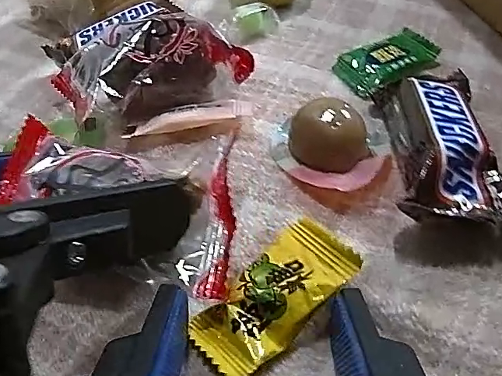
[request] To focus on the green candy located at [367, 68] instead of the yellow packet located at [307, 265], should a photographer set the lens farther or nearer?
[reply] farther
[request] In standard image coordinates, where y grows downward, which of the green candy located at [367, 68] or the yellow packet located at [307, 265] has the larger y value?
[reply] the yellow packet
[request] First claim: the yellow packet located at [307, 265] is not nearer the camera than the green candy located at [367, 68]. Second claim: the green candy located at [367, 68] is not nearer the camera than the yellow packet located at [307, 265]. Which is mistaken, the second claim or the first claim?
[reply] the first claim
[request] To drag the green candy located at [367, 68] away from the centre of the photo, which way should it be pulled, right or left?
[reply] right
